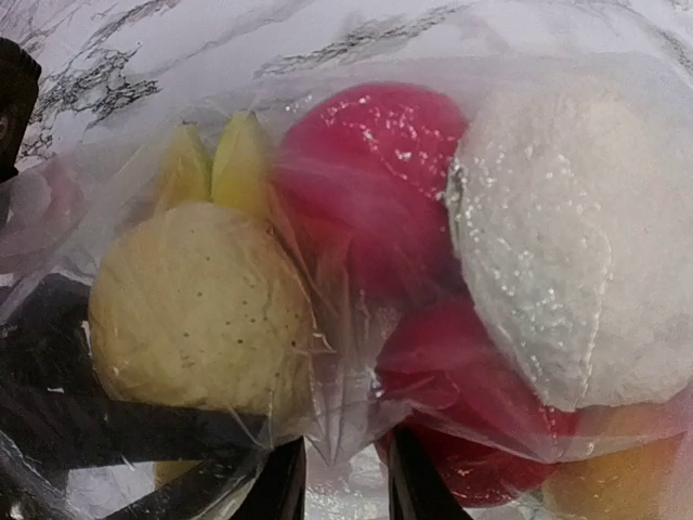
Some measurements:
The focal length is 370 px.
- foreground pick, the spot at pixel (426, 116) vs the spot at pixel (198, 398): the spot at pixel (198, 398)
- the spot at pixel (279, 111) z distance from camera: 0.19 m
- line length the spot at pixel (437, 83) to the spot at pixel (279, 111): 0.08 m
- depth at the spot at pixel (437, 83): 0.17 m
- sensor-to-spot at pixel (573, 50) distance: 0.16 m
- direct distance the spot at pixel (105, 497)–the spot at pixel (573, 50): 0.41 m
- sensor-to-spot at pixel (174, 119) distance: 0.20 m
